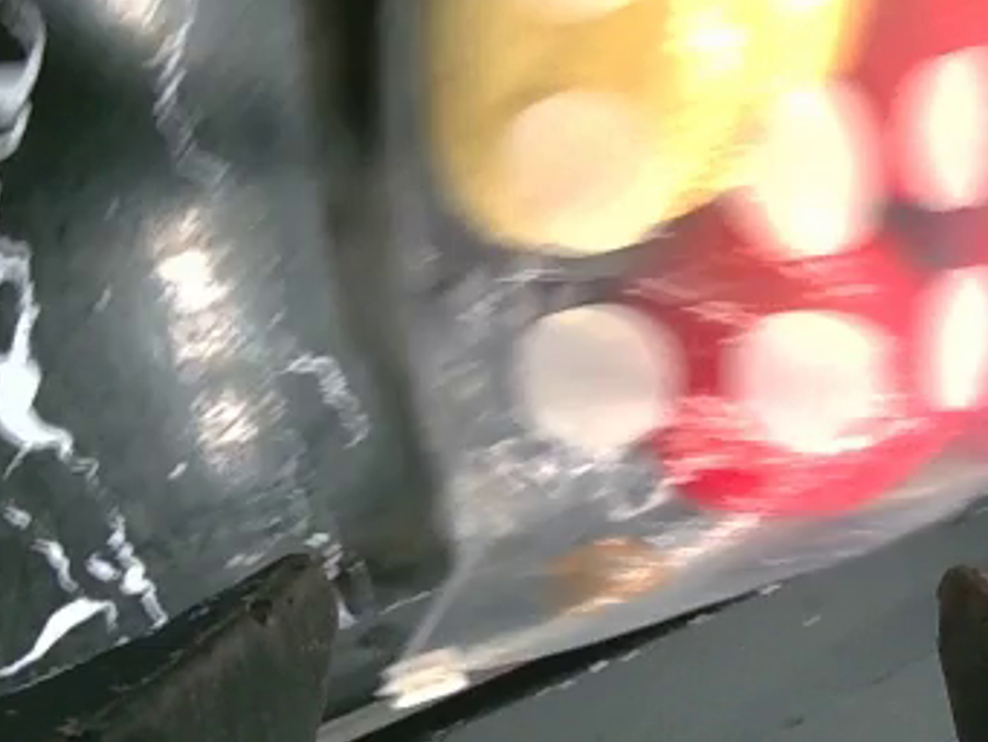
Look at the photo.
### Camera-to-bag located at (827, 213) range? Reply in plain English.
The bag located at (827, 213) appears at a camera distance of 20.0 centimetres.

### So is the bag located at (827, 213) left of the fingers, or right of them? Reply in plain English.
Compared with the jaws, the bag located at (827, 213) is off to the right.

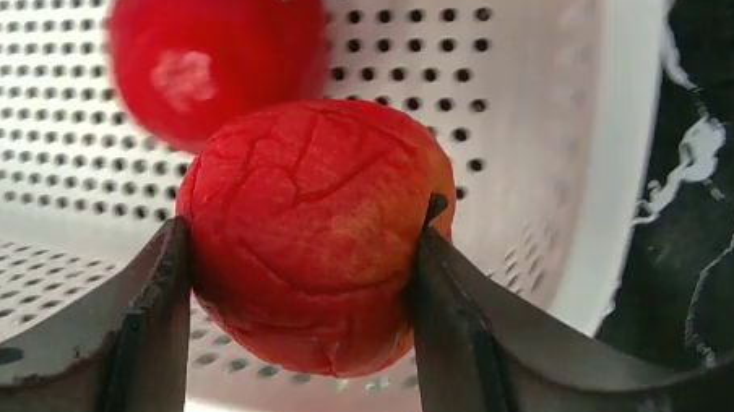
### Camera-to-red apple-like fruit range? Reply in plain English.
The red apple-like fruit appears at a camera distance of 12.4 centimetres.

